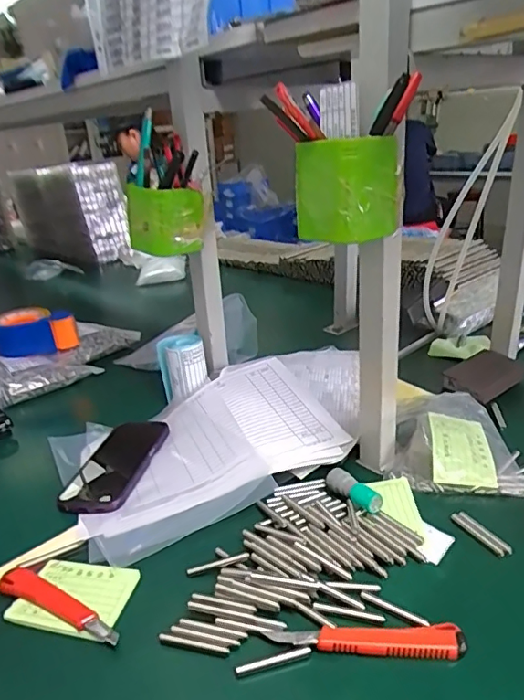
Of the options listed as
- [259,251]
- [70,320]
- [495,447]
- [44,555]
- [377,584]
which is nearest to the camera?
[377,584]

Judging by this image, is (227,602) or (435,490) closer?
(227,602)

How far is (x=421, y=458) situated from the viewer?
1.918ft

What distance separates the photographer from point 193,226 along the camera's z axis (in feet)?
2.195

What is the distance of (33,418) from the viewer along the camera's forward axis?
0.864 metres

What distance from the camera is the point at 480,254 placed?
46.98 inches

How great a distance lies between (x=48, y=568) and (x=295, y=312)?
3.217 feet

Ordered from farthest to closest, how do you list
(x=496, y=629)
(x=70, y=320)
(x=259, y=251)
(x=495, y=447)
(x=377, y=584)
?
(x=259, y=251) → (x=70, y=320) → (x=495, y=447) → (x=377, y=584) → (x=496, y=629)

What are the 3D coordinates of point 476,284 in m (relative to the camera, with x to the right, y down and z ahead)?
(0.455, -0.139, 1.107)

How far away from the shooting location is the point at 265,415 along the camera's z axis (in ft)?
2.220

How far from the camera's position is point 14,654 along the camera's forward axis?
42.6 centimetres

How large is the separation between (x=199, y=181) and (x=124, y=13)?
23.9 cm

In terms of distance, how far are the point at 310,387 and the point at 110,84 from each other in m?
0.568

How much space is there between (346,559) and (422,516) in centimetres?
10.8

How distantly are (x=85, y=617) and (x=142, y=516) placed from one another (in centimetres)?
12.5

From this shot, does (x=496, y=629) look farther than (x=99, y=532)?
No

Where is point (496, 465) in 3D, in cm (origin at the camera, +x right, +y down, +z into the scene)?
(26.2, 12.9, 58.2)

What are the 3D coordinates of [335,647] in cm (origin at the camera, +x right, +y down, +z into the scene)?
(5.7, 22.9, 40.2)

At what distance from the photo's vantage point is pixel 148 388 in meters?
0.912

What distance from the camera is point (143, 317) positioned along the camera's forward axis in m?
1.540

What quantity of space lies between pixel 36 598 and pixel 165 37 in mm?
597

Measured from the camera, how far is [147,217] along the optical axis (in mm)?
641
